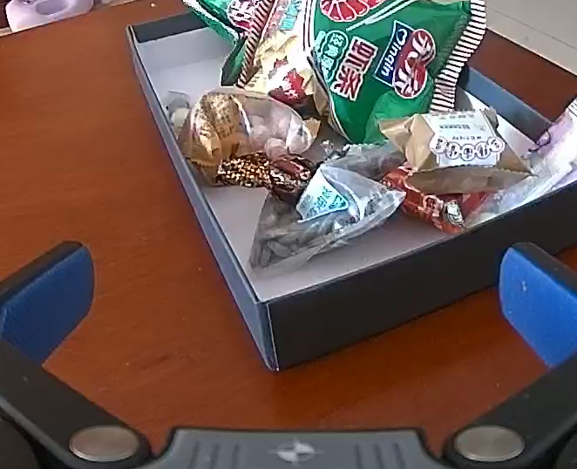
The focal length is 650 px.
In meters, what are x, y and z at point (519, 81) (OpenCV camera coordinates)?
(0.163, -0.103, 0.427)

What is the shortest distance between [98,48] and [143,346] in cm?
33.2

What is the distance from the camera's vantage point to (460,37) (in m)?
0.363

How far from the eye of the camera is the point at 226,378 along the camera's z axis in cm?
26.6

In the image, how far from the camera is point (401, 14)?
0.347m

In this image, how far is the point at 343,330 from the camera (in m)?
0.264

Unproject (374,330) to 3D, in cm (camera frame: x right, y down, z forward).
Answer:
(3.6, 4.1, 27.2)

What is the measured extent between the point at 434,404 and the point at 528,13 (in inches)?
64.29

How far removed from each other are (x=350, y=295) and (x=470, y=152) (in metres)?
0.088

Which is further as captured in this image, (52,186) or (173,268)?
(52,186)

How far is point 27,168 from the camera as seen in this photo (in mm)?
389

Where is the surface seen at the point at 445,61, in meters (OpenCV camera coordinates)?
(0.093, -0.100, 0.364)

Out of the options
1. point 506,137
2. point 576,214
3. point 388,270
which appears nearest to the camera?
point 388,270

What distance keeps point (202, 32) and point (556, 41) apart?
1.274m

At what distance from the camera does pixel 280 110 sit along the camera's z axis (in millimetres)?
339

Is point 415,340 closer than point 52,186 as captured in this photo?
Yes

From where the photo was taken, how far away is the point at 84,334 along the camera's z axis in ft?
0.942

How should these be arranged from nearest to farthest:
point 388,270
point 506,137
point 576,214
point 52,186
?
point 388,270 → point 576,214 → point 506,137 → point 52,186

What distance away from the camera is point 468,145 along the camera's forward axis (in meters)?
0.280

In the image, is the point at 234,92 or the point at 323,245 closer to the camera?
the point at 323,245

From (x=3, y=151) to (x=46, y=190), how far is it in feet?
0.220

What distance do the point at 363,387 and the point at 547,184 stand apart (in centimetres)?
12.7

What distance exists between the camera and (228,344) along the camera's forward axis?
0.279 meters
